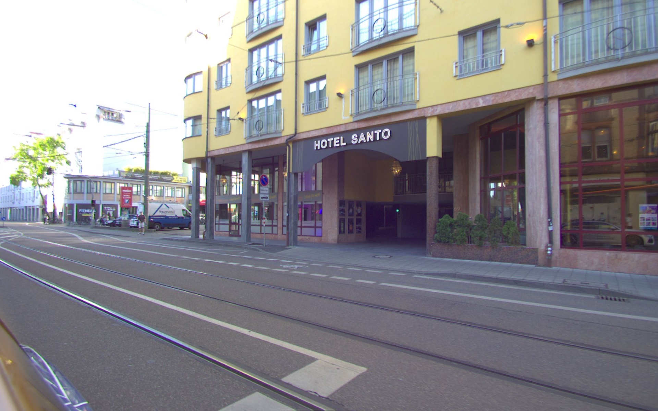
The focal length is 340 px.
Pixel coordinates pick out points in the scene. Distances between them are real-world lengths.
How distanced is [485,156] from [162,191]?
170ft

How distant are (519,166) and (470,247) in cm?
299

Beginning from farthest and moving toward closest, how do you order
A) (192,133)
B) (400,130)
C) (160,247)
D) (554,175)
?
(192,133), (160,247), (400,130), (554,175)

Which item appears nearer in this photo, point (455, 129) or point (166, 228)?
point (455, 129)

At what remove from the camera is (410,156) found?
12.7m

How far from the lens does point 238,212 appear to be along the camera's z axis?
918 inches

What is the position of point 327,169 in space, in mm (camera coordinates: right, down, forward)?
(219, -1849, 18637)

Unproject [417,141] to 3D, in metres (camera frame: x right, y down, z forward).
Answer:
(3.43, -2.24, 12.51)

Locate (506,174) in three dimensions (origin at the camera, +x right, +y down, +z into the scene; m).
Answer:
(6.27, -1.01, 11.77)

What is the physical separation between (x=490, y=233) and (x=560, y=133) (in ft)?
11.3

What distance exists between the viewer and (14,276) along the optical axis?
8616mm

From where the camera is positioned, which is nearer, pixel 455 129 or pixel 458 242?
pixel 458 242

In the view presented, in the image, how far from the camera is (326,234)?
60.9ft

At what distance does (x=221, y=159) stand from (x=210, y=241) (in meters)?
5.03

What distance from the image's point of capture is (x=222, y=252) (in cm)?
1647

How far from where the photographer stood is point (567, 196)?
9836 mm

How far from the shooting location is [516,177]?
1364 cm

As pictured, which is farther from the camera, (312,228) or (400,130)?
(312,228)

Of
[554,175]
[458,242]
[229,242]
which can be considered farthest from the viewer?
[229,242]

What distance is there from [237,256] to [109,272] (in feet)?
17.5

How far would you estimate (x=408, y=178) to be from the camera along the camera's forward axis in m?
23.9

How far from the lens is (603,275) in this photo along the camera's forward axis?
29.1ft

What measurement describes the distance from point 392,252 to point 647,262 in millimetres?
7849
